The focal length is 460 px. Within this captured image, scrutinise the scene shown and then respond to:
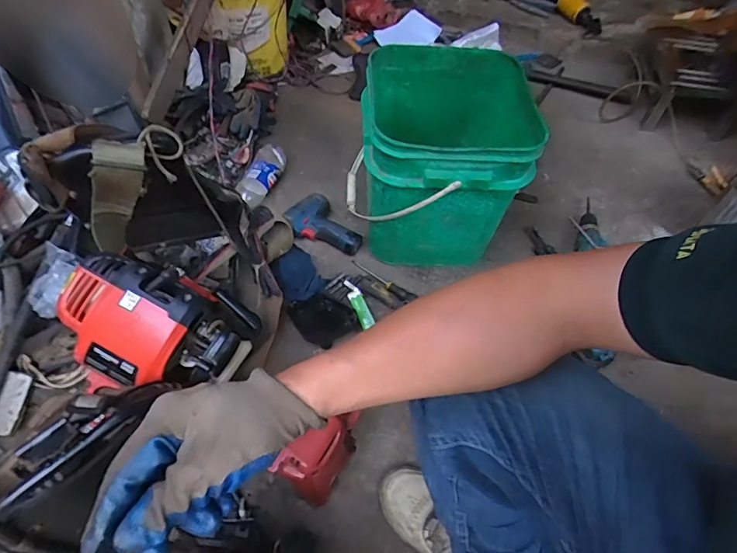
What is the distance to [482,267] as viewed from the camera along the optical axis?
103.9 centimetres

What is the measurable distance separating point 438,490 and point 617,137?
119.0 cm

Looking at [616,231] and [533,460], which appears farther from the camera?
[616,231]

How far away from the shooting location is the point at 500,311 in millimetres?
340

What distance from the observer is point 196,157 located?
1.086m

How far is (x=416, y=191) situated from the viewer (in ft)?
2.663

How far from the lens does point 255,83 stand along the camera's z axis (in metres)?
1.296

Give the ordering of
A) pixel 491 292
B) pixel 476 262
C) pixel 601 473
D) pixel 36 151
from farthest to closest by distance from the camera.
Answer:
1. pixel 476 262
2. pixel 36 151
3. pixel 601 473
4. pixel 491 292

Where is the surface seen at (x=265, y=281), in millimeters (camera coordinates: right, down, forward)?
(-187, 9, 846)

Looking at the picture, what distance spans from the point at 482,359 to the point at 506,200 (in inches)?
23.40

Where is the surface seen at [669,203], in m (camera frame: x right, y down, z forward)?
(0.773, -0.187, 1.190)

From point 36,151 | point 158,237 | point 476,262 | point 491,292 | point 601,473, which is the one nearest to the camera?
point 491,292

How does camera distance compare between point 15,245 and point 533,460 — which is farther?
point 15,245

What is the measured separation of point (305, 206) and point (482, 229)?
39.1 centimetres

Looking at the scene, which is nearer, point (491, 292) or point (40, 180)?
point (491, 292)

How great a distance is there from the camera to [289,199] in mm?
1130

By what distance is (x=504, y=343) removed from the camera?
343mm

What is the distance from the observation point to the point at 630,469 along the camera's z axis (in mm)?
400

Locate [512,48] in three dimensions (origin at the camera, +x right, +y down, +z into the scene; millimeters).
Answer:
(509, -807, 1639)

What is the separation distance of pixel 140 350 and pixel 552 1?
5.757 feet

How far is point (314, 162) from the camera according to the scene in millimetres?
1221

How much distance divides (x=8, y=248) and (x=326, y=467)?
74.0cm

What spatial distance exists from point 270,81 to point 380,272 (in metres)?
0.762
